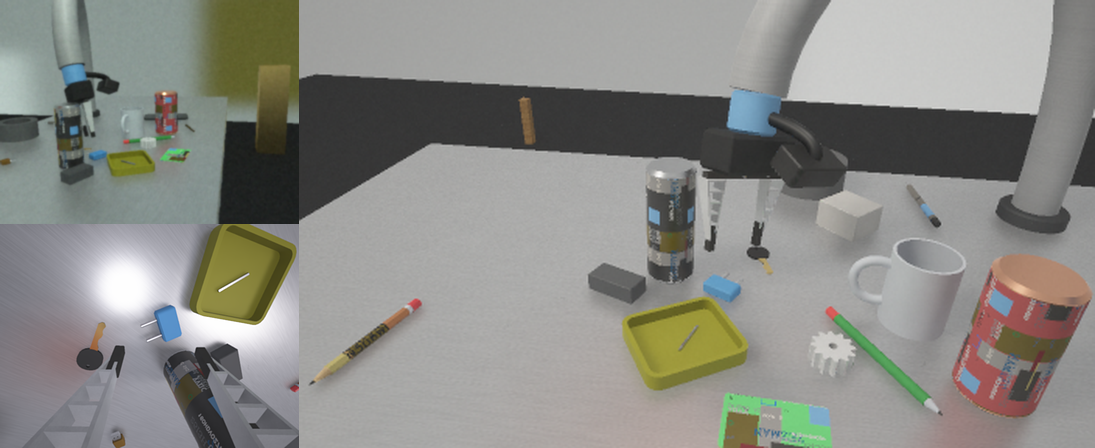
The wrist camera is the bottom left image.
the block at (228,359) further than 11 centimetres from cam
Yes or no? Yes.
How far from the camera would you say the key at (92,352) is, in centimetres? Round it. About 15 centimetres.
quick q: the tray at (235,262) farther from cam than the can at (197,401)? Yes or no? Yes.
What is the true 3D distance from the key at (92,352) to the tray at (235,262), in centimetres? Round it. About 18 centimetres.
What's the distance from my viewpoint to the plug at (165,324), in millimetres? About 141 millimetres.
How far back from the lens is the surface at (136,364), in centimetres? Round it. About 17 centimetres.
